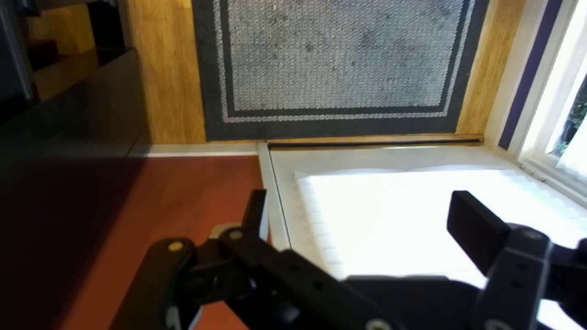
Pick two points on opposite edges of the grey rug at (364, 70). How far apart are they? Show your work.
Real size ≈ 116.1 cm
Opposite edges: (199, 70), (470, 70)
Size in pixels = 470 − 199 = 271 px
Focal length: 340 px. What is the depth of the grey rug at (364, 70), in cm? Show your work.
Distance = focal length × real size ÷ size in pixels = 340 × 116.1 ÷ 271 = 145.7 cm
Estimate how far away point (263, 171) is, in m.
1.29
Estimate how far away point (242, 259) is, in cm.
10.4
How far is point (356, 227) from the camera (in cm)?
103.2
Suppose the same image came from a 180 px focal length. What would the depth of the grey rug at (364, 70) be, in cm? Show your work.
Distance = focal length × real size ÷ size in pixels = 180 × 116.1 ÷ 271 = 77.1 cm
